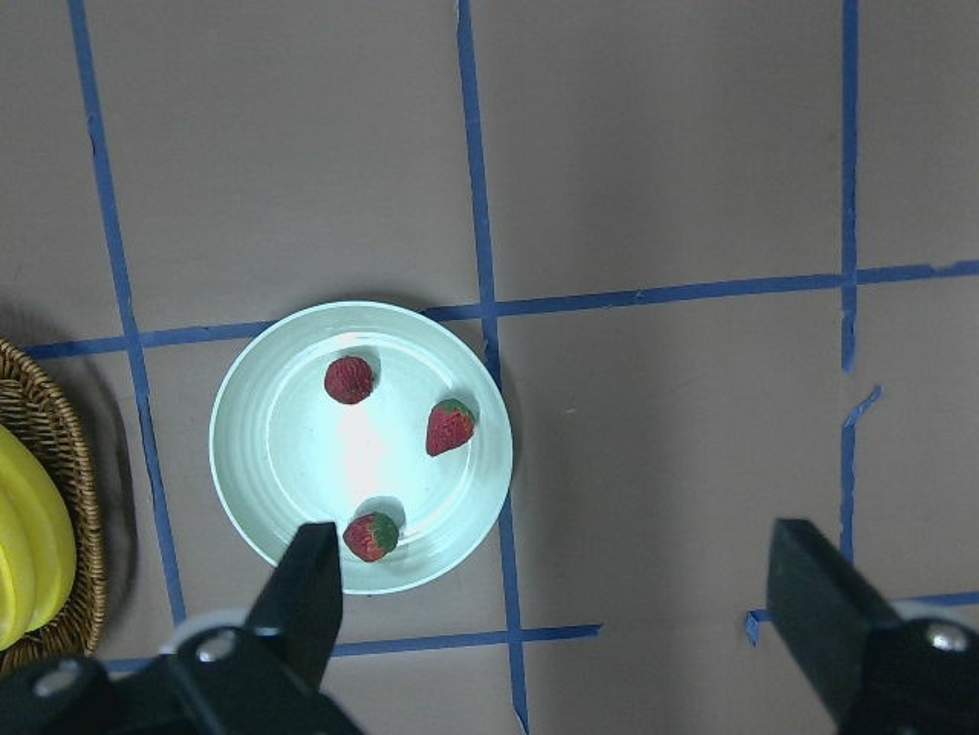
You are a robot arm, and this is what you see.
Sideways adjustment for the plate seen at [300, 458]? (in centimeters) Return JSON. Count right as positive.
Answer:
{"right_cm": -15.4}
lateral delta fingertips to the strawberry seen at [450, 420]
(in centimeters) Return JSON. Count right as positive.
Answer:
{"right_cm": -5.0}
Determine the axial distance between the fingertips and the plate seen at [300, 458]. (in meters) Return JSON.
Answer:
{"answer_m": 0.308}
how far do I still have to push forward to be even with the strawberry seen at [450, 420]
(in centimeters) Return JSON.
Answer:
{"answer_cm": 28.7}
